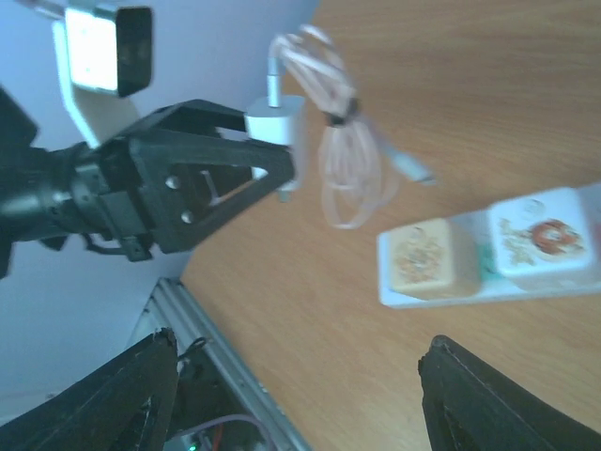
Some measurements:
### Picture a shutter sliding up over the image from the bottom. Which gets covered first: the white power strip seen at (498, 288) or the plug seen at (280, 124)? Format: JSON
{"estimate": "the white power strip"}

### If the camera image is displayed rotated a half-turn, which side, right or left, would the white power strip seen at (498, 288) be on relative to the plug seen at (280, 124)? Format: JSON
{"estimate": "left"}

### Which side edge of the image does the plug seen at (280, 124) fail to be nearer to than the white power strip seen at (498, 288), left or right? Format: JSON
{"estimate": "right"}

